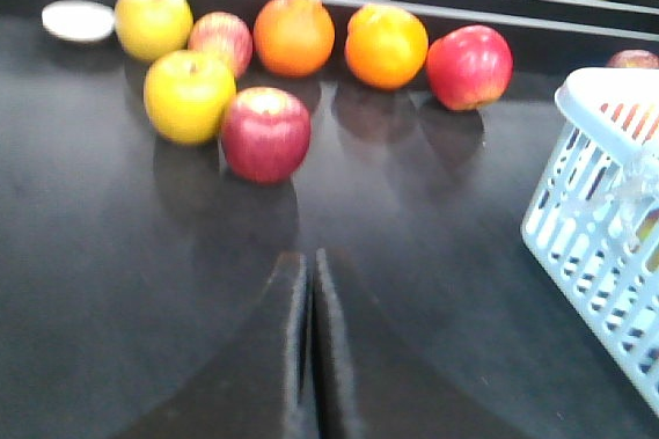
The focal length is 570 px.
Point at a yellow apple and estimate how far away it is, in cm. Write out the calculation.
Pixel: (154, 20)
Edges: (116, 23), (192, 23)
Size in pixels = 192 - 116 = 76 px
Actual size ≈ 8.0 cm
Distance = focal length · actual size / size in pixels = 570 · 8.0 / 76 = 60.0 cm
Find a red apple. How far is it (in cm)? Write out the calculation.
Pixel: (264, 133)
Edges: (247, 178), (283, 90)
Size in pixels = √((283 - 247)² + (178 - 90)²) = 95 px
Actual size ≈ 8.4 cm
Distance = focal length · actual size / size in pixels = 570 · 8.4 / 95 = 50.4 cm
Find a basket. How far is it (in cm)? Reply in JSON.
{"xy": [609, 220], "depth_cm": 38.6}
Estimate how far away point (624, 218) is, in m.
0.37
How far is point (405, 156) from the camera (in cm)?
58.9
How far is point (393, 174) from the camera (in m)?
0.56
